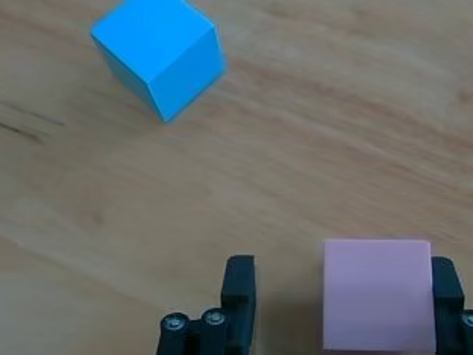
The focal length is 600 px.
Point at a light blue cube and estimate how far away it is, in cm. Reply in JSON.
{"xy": [159, 46], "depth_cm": 19.4}
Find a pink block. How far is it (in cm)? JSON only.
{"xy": [378, 284], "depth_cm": 16.0}
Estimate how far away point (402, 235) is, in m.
0.200
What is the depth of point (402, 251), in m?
0.164
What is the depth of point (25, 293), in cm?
19.1
